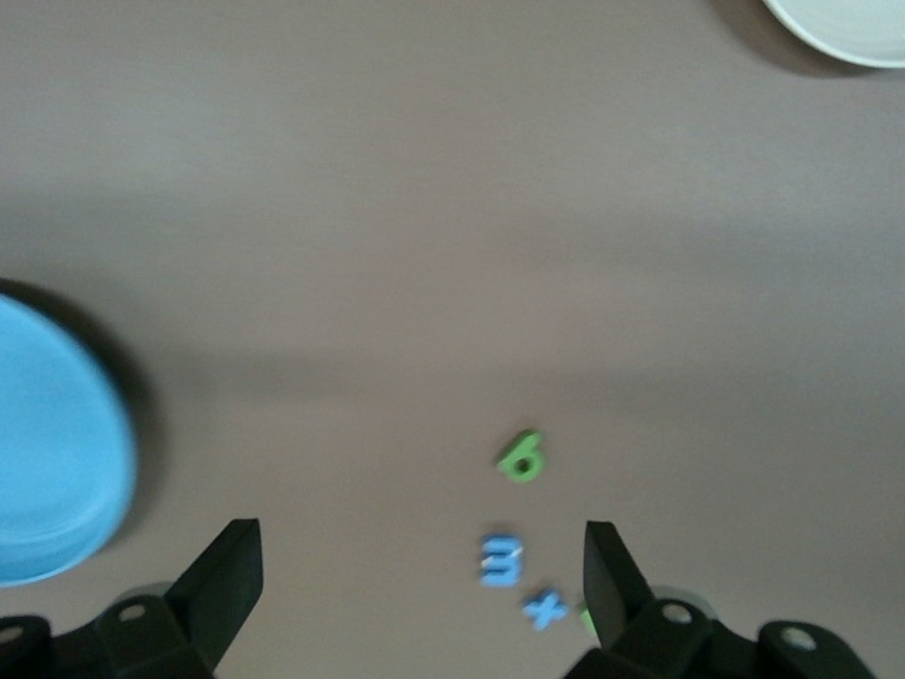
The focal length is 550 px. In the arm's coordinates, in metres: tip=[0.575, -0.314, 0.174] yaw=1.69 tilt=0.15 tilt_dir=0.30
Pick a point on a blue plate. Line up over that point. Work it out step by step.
Blue plate: pixel (67, 439)
Going straight down, the gripper lands at: (431, 374)
Offset right in the picture ≈ -0.232 m
Offset up in the picture ≈ -0.035 m
Picture right, in the arm's axes = (cos(yaw), sin(yaw)) = (cos(1.69), sin(1.69)) = (-0.119, 0.993)
Picture up, in the arm's axes = (-sin(yaw), cos(yaw)) = (-0.993, -0.119)
Move = offset right · picture right + offset up · picture up = -0.232 · (-0.119, 0.993) + (-0.035) · (-0.993, -0.119) = (0.062, -0.226) m
Goal = tip + move = (0.575, -0.314) + (0.062, -0.226) = (0.637, -0.540) m
Length of the move = √(0.062² + (-0.226)²) = 0.234 m
Lined up to begin with (within 0.02 m)? 0.234 ≥ 0.02, so no
